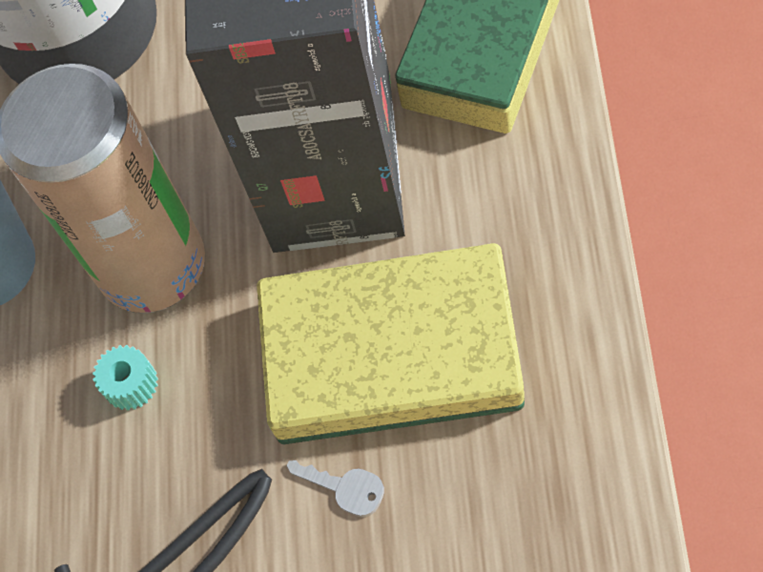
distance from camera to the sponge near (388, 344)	585 mm
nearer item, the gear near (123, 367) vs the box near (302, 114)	the box
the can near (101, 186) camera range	527 mm
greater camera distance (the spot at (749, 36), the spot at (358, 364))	the spot at (749, 36)
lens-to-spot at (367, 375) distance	580 mm
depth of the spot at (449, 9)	649 mm
